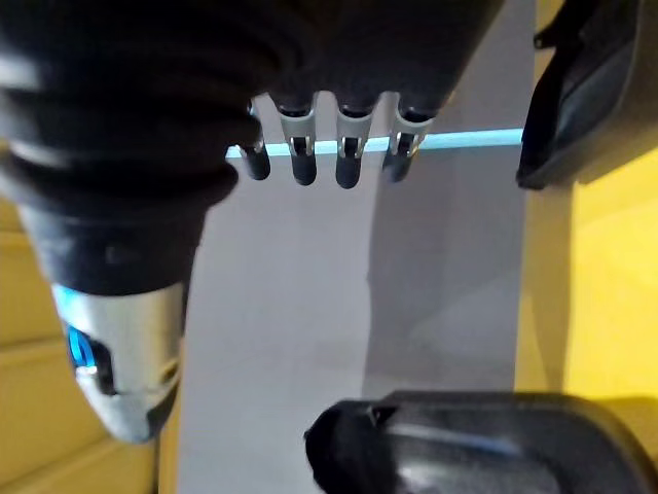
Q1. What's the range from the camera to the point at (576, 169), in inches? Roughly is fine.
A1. About 13 inches.

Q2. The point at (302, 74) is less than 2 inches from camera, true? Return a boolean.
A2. False

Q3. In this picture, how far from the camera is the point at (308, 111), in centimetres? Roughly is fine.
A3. About 13 centimetres.

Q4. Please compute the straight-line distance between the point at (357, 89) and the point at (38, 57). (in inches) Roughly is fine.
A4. About 3 inches.

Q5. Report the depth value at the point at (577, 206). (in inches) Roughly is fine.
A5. About 13 inches.

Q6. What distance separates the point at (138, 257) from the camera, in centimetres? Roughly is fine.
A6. About 6 centimetres.

